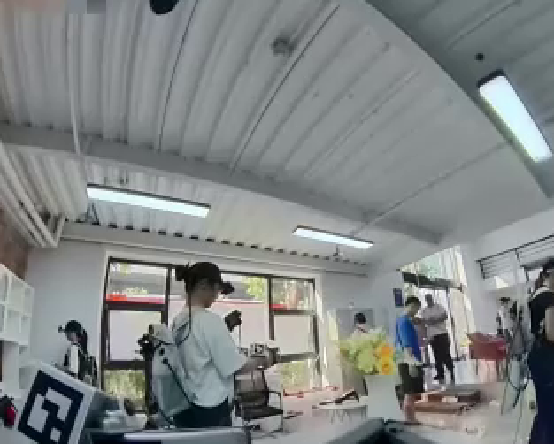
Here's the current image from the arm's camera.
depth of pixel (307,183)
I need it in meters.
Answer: 3.161 meters
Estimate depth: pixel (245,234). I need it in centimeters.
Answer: 437.7 centimeters
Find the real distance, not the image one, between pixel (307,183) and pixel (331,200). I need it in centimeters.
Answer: 43.2 centimeters
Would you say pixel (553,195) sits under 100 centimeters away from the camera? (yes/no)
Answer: no
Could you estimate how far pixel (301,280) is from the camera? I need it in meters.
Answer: 4.928 meters
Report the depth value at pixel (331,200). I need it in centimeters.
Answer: 337.1 centimeters
